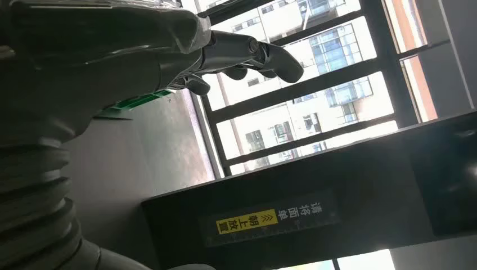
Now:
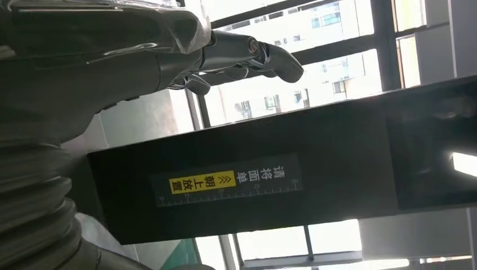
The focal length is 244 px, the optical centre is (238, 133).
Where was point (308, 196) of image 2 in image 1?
[346, 228]
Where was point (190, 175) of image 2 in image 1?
[235, 215]
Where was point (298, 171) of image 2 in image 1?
[334, 206]
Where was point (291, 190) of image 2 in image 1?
[329, 223]
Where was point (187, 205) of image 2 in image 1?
[233, 243]
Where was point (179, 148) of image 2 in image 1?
[223, 192]
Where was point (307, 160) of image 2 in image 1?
[341, 195]
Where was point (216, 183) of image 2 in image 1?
[260, 222]
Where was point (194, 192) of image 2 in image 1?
[239, 231]
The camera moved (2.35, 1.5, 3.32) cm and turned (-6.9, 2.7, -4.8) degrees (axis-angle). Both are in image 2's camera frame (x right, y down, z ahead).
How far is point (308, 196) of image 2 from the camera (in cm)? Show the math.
Same point in image 1: (346, 228)
Lens distortion: small
With the camera's turn undone = (346, 228) rotated by (6.9, -2.7, 4.8) degrees = (322, 202)
Shift in x = 322 - 308 = 14 px
Pixels from centre = 322 - 238 = 84 px
Depth = (focal length * move right - pixels from centre * move ahead) / shift = (244 * 2.35 - 84 * 3.32) / 14 = (573.4 - 278.88) / 14 = 294.52 / 14 = 21.0 cm
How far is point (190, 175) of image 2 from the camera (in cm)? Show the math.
Same point in image 1: (235, 215)
Lens distortion: small
With the camera's turn undone = (235, 215) rotated by (6.9, -2.7, 4.8) degrees = (218, 183)
Shift in x = 218 - 190 = 28 px
Pixels from centre = 218 - 238 = -20 px
Depth = (focal length * move right - pixels from centre * move ahead) / shift = (244 * 2.35 - (-20) * 3.32) / 28 = (573.4 - (-66.4)) / 28 = 639.8 / 28 = 22.8 cm
